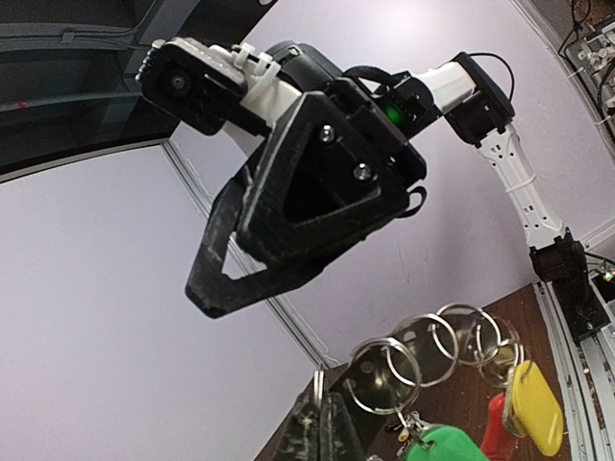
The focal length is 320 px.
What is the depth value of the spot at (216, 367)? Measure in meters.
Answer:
roughly 0.772 meters
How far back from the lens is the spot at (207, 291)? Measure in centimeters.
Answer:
roughly 10.1 centimeters
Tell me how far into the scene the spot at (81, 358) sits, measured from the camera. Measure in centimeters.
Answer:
roughly 53.9 centimeters
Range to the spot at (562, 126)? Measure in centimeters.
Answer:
roughly 52.4 centimeters
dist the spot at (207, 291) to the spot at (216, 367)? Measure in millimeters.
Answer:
roughly 775 millimeters
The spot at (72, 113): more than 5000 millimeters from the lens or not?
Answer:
no
